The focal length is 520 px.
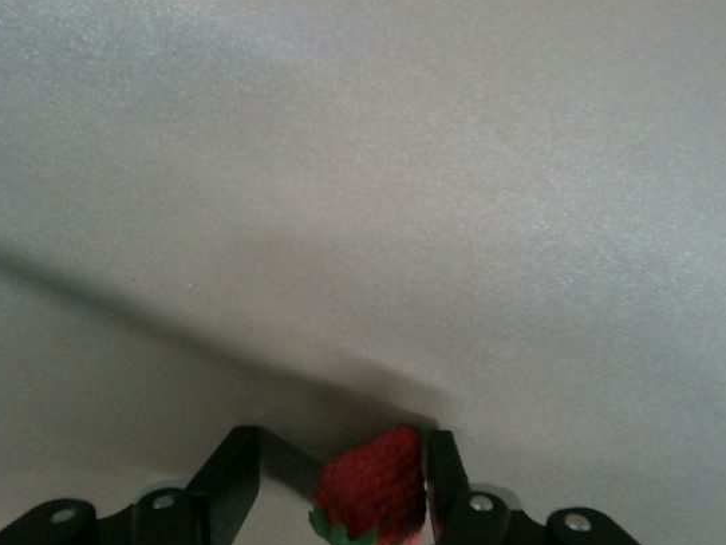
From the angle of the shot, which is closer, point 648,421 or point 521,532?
point 521,532

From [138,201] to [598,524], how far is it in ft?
0.430

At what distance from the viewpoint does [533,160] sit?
137mm

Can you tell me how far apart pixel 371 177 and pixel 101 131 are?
69 millimetres

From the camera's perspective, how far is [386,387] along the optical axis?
14.8 cm

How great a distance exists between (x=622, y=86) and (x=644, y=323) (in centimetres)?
6.7

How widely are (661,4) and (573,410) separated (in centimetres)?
11.3

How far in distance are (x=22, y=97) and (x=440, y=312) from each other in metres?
0.119

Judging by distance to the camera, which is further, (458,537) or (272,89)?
(272,89)

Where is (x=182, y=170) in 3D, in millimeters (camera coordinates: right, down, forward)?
(-46, -26, 134)

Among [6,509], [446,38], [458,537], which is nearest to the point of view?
[458,537]

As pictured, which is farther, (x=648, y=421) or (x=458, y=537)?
(x=648, y=421)

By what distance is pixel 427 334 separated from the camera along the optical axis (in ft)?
0.479

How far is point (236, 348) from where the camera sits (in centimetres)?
14.4

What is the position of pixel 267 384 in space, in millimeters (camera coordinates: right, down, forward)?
(-27, 32, 147)

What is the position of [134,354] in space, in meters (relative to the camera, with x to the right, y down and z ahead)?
(-0.063, 0.022, 0.143)

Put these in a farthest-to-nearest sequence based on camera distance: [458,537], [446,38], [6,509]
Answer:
[6,509] > [446,38] > [458,537]

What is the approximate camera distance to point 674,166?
140 mm

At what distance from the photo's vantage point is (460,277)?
143mm

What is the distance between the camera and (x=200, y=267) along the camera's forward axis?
139mm

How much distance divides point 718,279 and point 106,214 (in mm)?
170

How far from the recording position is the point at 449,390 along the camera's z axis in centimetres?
15.0

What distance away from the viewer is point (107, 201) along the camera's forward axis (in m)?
0.135
